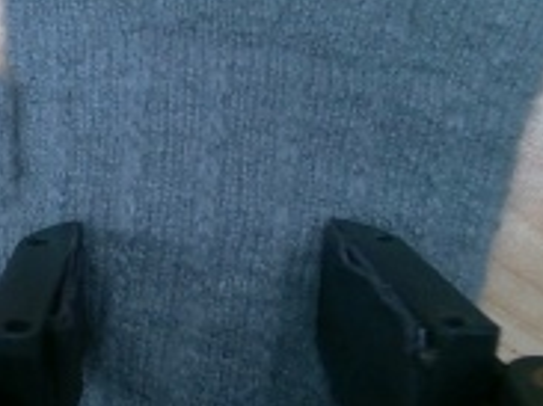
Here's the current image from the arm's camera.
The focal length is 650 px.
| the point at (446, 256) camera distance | 102mm |
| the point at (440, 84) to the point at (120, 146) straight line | 48mm |
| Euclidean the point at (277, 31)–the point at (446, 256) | 42mm |
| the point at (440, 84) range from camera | 101mm |
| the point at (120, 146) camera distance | 92mm |
